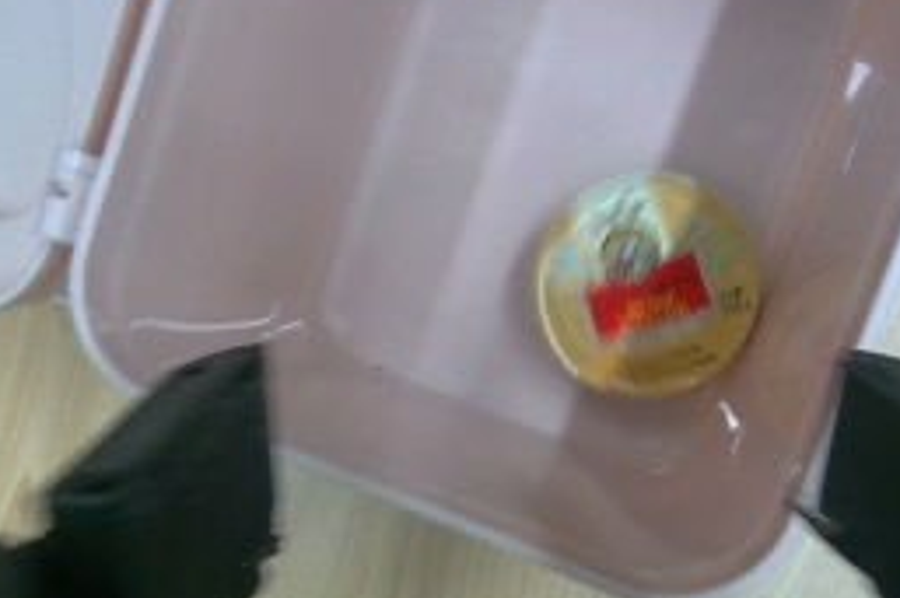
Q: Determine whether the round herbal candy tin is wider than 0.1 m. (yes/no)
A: no
